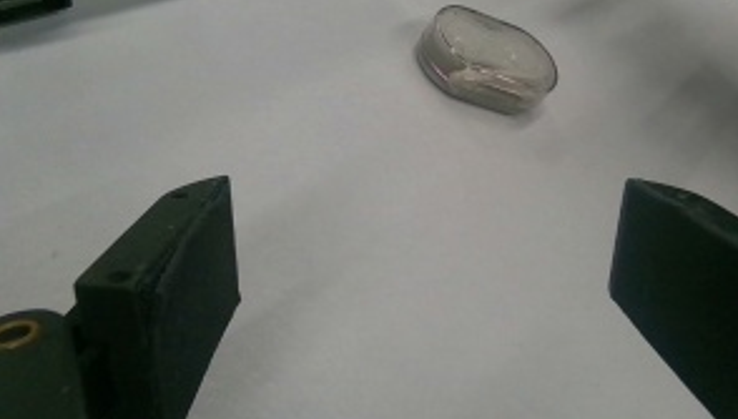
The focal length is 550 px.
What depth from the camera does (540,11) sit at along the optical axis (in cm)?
30.7

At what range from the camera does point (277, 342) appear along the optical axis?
0.15 m

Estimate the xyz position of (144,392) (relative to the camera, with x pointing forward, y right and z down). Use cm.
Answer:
(6.4, -2.6, 2.2)

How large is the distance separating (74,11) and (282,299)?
0.11 m

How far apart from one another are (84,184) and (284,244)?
57 millimetres

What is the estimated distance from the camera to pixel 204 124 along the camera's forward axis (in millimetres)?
173

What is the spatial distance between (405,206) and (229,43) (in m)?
0.09

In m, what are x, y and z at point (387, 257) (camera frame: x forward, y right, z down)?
(0.177, 0.006, 0.015)

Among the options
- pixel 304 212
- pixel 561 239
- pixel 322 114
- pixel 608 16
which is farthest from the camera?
pixel 608 16

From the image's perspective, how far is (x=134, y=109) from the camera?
165mm

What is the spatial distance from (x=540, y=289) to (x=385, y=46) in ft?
0.39

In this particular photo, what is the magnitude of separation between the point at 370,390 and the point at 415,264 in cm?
4.6

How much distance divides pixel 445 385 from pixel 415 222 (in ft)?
0.18

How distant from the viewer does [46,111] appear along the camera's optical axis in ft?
0.50

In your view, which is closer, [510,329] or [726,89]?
[510,329]

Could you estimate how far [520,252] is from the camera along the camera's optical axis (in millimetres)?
204

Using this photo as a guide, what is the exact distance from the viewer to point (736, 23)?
43.1 cm

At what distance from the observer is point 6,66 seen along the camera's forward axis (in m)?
0.15

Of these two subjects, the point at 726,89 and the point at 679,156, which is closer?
the point at 679,156

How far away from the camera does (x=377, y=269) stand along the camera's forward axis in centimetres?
17.3

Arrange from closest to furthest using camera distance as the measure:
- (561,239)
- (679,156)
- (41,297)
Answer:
(41,297)
(561,239)
(679,156)

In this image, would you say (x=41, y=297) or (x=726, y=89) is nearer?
(x=41, y=297)

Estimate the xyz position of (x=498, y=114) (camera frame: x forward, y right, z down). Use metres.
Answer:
(0.242, 0.057, -0.042)
